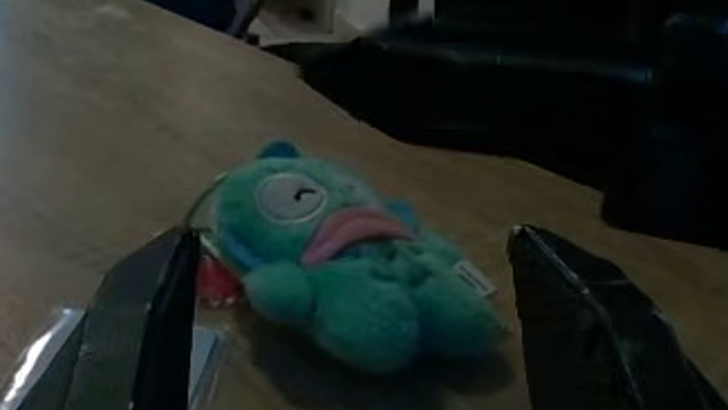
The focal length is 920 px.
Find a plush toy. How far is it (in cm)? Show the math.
Position in the image: (330, 261)
Edges: (215, 191), (488, 350)
Size in pixels = √((488 - 215)² + (350 - 191)²) = 316 px
Real size ≈ 11.8 cm
Distance from the camera = focal length × real size / size in pixels = 920 × 11.8 / 316 = 34.4 cm
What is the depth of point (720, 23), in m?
0.17
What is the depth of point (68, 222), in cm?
40.2
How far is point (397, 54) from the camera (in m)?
0.20
